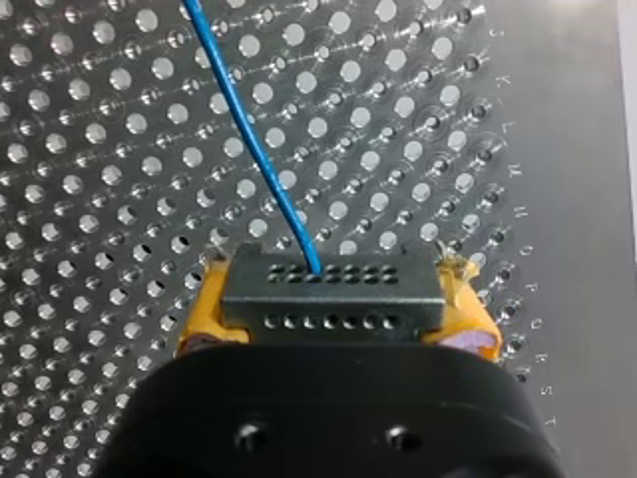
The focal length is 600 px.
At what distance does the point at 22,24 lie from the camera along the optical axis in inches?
10.85

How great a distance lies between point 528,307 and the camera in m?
0.32

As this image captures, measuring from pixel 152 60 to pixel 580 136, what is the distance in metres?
0.21

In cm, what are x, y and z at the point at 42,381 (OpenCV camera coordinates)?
(-15.1, 7.8, 33.1)

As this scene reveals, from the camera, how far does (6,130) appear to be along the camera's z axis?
284 millimetres

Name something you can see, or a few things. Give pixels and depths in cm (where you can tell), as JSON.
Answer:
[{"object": "table", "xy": [32, 200], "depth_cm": 29.4}, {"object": "connector", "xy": [329, 285]}, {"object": "blue cable", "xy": [253, 140]}]

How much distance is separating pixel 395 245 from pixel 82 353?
0.578 feet

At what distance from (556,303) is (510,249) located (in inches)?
1.61

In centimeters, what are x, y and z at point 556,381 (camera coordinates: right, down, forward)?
(13.5, 8.1, 33.5)

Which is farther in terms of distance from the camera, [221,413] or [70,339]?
[70,339]

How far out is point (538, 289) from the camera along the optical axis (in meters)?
0.32

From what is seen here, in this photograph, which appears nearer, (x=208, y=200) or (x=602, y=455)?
(x=208, y=200)

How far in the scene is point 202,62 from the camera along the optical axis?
27.6cm

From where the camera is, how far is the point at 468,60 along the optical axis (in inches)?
11.22

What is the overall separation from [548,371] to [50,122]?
28.8 centimetres

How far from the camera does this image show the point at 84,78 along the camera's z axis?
27.7cm

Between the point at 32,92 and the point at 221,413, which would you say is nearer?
the point at 221,413

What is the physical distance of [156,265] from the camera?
1.000 feet
